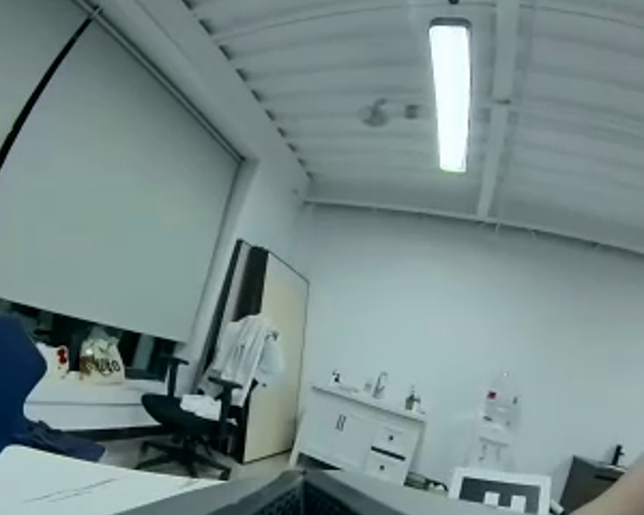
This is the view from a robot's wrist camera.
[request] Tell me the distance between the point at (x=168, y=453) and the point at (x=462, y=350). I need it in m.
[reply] Estimated: 2.76 m.
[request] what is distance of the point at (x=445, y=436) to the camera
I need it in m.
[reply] 2.72 m.
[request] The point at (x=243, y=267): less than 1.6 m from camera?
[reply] No.
